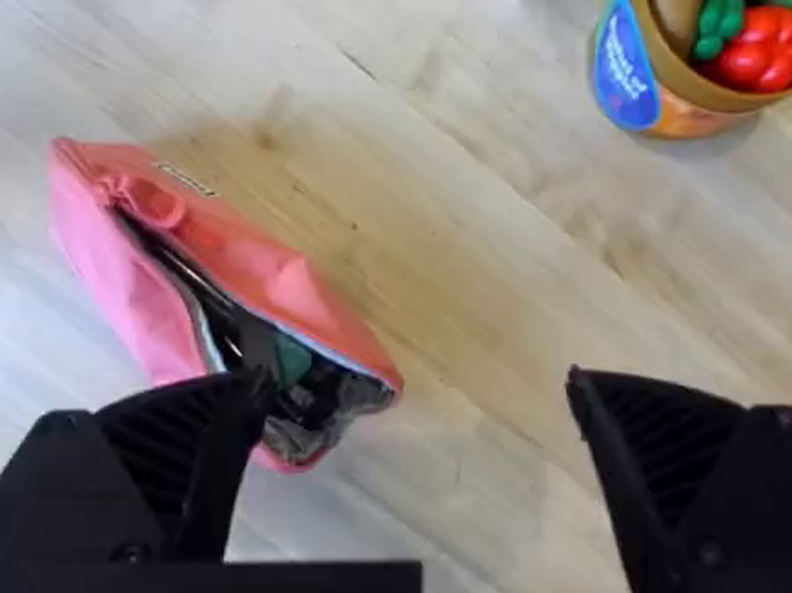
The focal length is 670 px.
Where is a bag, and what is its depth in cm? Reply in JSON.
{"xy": [217, 302], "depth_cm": 35.4}
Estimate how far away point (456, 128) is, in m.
0.468
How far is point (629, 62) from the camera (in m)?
0.429
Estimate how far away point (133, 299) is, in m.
0.341
